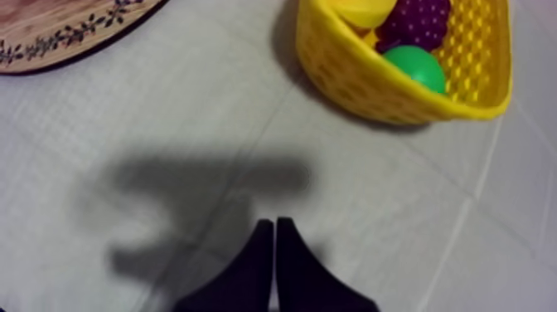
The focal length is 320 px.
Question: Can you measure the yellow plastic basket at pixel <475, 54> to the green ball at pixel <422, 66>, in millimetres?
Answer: About 81 millimeters

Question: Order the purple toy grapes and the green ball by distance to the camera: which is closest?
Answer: The green ball

